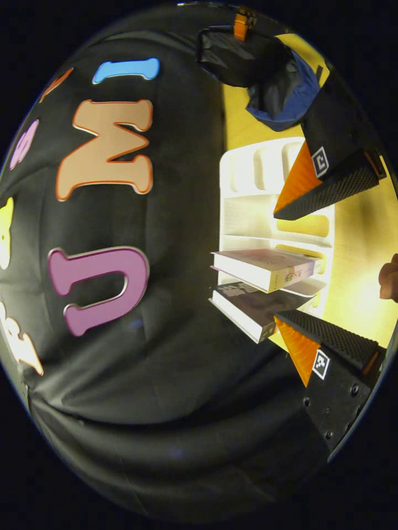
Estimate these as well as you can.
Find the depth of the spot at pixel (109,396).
The depth is 432 mm.
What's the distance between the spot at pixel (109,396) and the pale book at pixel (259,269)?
699 mm or so.
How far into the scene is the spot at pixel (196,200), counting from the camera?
Maybe 516 mm.
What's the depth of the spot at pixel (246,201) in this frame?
The depth is 378 mm.
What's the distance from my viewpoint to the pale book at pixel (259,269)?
Roughly 226 mm.
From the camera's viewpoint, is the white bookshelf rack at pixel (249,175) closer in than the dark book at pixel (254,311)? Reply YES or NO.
NO
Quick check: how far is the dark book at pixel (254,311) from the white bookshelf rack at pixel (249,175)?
Around 257 mm, point to point.
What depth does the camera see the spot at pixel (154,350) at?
Its depth is about 525 mm.
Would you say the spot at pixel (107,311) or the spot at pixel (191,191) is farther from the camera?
That's the spot at pixel (191,191).
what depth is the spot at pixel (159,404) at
It's roughly 468 mm from the lens.
